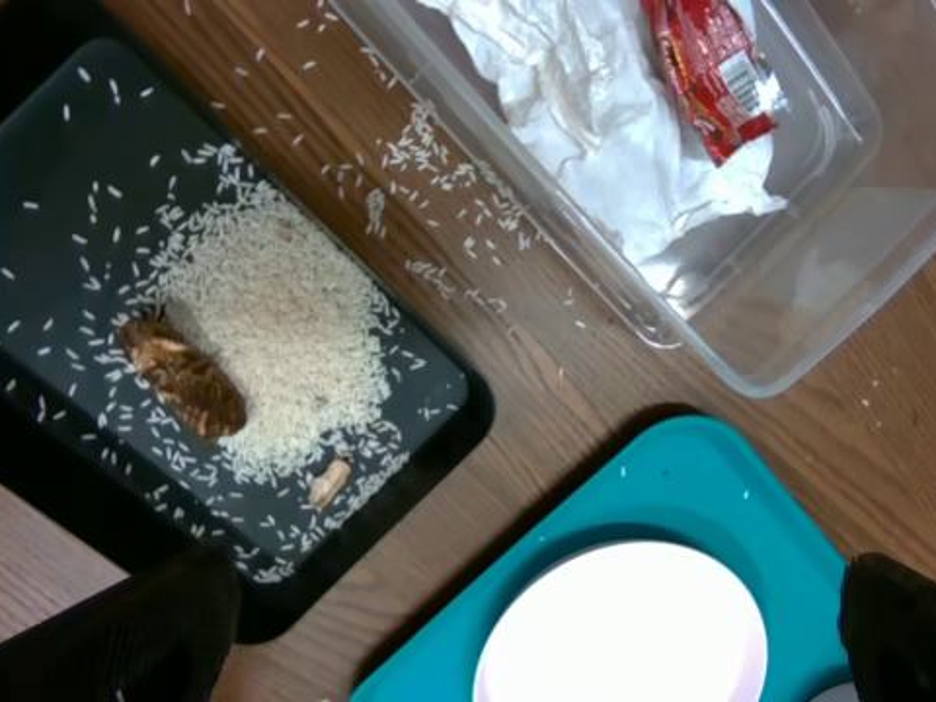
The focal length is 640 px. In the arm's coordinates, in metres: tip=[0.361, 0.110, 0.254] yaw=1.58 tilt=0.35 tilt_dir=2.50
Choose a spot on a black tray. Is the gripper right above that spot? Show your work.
Black tray: at (18, 156)
Where the gripper would land: (441, 335)
Offset right in the image ≈ -0.187 m
Offset up in the image ≈ 0.085 m
Image right, in the arm's axes = (cos(yaw), sin(yaw)) = (cos(1.58), sin(1.58)) = (-0.009, 1.000)
Image up, in the arm's axes = (-sin(yaw), cos(yaw)) = (-1.000, -0.009)
Move = offset right × image right + offset up × image up = -0.187 × (-0.009, 1.000) + 0.085 × (-1.000, -0.009) = (-0.083, -0.188) m
New position = tip + move = (0.361, 0.110) + (-0.083, -0.188) = (0.278, -0.078) m
Length of the move = √((-0.083)² + (-0.188)²) = 0.206 m
Lined up (within 0.02 m)? 0.206 ≥ 0.02, so no
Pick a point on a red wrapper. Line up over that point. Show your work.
Red wrapper: at (720, 77)
Where the gripper would land: (441, 335)
Offset right in the image ≈ 0.138 m
Offset up in the image ≈ 0.132 m
Image right, in the arm's axes = (cos(yaw), sin(yaw)) = (cos(1.58), sin(1.58)) = (-0.009, 1.000)
Image up, in the arm's axes = (-sin(yaw), cos(yaw)) = (-1.000, -0.009)
Move = offset right × image right + offset up × image up = 0.138 × (-0.009, 1.000) + 0.132 × (-1.000, -0.009) = (-0.133, 0.137) m
New position = tip + move = (0.361, 0.110) + (-0.133, 0.137) = (0.228, 0.247) m
Length of the move = √((-0.133)² + 0.137²) = 0.191 m
Lined up to begin with (within 0.02 m)? 0.191 ≥ 0.02, so no
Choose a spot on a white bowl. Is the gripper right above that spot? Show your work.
White bowl: at (632, 626)
Where the gripper would land: (441, 335)
Offset right in the image ≈ 0.114 m
Offset up in the image ≈ -0.186 m
Image right, in the arm's axes = (cos(yaw), sin(yaw)) = (cos(1.58), sin(1.58)) = (-0.009, 1.000)
Image up, in the arm's axes = (-sin(yaw), cos(yaw)) = (-1.000, -0.009)
Move = offset right × image right + offset up × image up = 0.114 × (-0.009, 1.000) + (-0.186) × (-1.000, -0.009) = (0.185, 0.116) m
New position = tip + move = (0.361, 0.110) + (0.185, 0.116) = (0.546, 0.226) m
Length of the move = √(0.185² + 0.116²) = 0.218 m
Lined up (within 0.02 m)? 0.218 ≥ 0.02, so no
